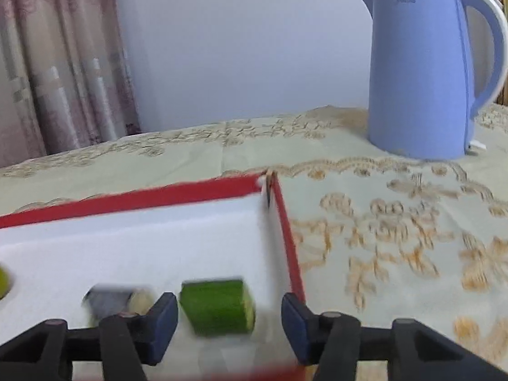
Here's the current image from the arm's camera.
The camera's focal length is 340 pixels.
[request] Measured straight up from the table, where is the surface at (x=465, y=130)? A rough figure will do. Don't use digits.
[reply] thirty-three millimetres
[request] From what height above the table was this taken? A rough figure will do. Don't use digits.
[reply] one hundred fifty-eight millimetres
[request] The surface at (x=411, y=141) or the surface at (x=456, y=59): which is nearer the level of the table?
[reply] the surface at (x=411, y=141)
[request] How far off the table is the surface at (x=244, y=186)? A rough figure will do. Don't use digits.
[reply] twenty-seven millimetres
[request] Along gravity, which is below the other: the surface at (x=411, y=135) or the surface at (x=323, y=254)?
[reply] the surface at (x=323, y=254)
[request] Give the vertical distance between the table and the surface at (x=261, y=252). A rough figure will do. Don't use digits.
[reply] zero millimetres
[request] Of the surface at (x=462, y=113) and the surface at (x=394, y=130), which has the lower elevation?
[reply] the surface at (x=394, y=130)
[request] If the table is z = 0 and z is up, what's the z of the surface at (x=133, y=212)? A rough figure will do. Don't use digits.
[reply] eighteen millimetres
